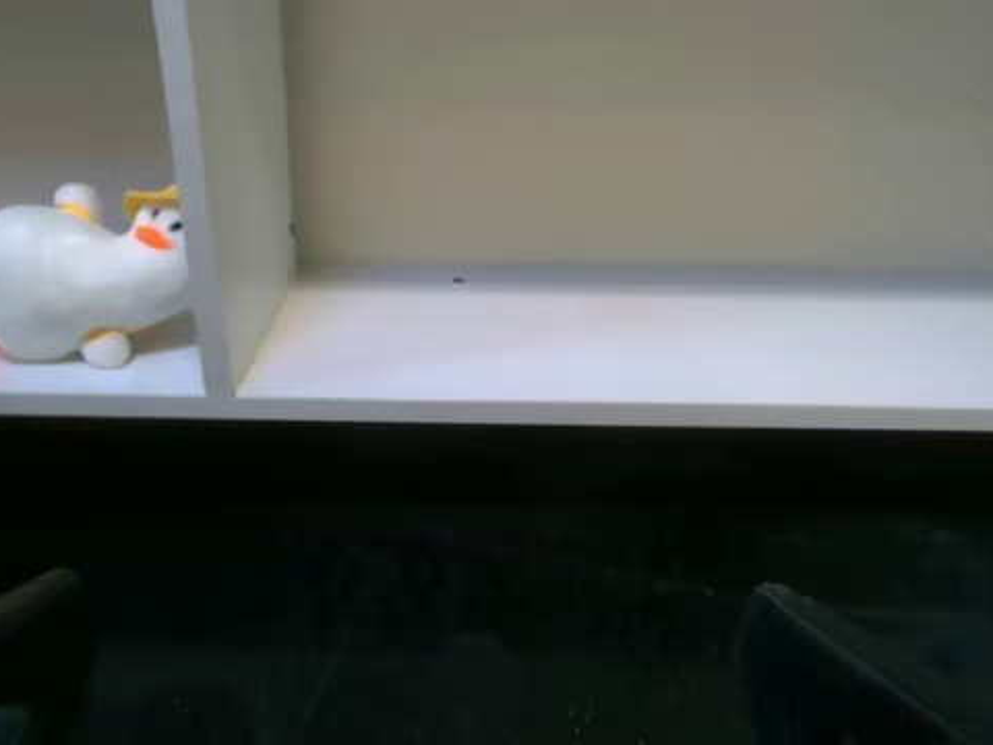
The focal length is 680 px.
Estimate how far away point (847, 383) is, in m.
0.331
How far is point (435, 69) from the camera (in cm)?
41.6
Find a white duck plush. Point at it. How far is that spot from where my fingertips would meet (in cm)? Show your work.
Where the fingertips would meet: pixel (418, 587), depth ≈ 9.9 cm
White duck plush: pixel (73, 286), depth ≈ 30.0 cm
Ahead = object depth − fingertip depth = 30.0 − 9.9 = 20.1 cm
Right of the fingertips ≈ -15.3 cm
Down from the fingertips ≈ -7.2 cm
Total distance = √(ahead² + right² + down²) = √(20.1² + (-15.3)² + (-7.2)²) = 26.3 cm
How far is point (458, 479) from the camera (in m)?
0.382
